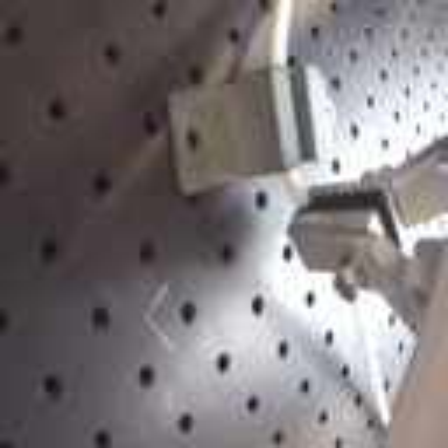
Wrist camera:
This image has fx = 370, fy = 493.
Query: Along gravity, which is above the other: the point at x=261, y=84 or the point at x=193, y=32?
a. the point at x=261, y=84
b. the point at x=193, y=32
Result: a. the point at x=261, y=84
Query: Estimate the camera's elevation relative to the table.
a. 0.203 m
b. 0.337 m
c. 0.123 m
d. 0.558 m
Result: c. 0.123 m
